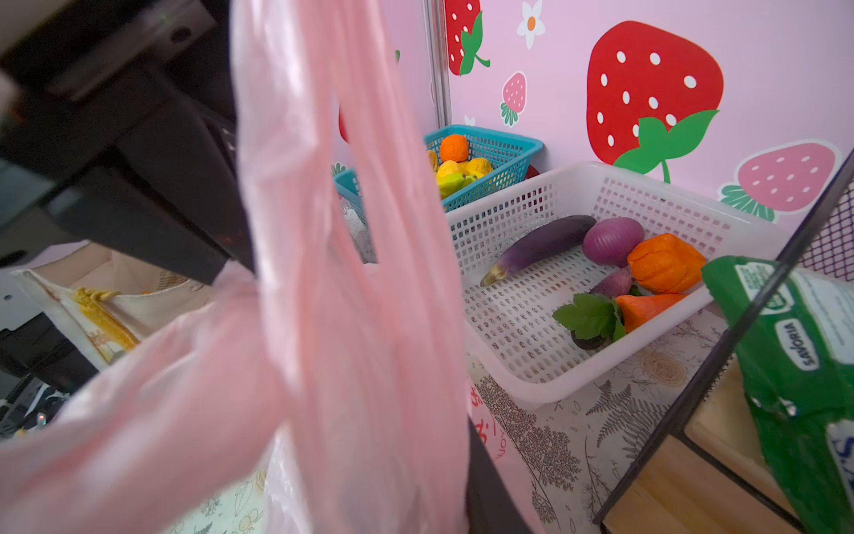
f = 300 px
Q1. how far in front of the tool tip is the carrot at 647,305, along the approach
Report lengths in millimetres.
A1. 195

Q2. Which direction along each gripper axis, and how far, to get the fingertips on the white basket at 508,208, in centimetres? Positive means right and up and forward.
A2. (14, -5, 38)

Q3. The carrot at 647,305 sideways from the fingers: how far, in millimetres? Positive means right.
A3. 240

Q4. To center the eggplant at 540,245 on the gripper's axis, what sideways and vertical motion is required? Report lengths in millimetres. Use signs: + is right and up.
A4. (183, -97)

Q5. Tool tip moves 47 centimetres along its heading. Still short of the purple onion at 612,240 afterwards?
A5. No

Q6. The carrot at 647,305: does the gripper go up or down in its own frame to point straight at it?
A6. down

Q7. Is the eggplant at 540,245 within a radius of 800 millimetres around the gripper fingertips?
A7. Yes

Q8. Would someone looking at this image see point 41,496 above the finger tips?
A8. No

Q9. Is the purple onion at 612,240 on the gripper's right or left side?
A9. right

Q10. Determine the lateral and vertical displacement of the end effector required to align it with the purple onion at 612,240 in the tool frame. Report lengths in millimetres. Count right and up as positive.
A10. (259, -71)

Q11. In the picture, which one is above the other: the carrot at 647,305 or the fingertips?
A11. The carrot at 647,305

